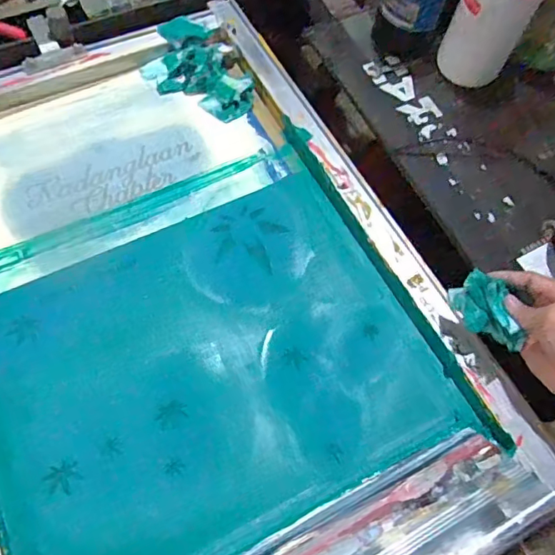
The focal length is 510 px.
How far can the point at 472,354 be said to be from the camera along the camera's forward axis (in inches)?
20.75

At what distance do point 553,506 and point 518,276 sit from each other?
20.9 cm

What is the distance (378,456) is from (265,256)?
0.836 ft

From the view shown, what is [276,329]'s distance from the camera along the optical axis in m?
0.557

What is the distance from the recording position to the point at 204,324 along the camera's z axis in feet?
1.839

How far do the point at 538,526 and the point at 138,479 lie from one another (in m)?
0.354

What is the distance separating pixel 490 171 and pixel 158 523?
598 millimetres

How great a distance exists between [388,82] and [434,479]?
1.833ft

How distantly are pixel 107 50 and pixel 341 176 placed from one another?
377 mm

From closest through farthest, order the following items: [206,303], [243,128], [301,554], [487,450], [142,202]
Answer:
1. [301,554]
2. [487,450]
3. [206,303]
4. [142,202]
5. [243,128]

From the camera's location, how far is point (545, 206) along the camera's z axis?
0.688 metres

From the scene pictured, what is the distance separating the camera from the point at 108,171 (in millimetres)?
645

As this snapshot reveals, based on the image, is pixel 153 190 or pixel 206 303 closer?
pixel 206 303

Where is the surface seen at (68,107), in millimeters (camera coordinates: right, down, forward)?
(-282, -228, 700)

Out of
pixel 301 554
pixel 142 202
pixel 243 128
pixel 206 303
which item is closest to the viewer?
pixel 301 554

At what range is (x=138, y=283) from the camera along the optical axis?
1.907 ft

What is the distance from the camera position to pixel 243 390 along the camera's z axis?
526 mm

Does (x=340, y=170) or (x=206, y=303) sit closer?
(x=206, y=303)

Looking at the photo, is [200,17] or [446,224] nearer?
[446,224]

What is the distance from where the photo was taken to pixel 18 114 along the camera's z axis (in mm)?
687

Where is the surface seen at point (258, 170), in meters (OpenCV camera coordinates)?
(-0.025, -0.136, 0.662)

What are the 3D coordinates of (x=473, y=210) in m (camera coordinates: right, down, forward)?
(0.258, -0.087, 0.678)

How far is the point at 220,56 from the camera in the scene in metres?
0.719
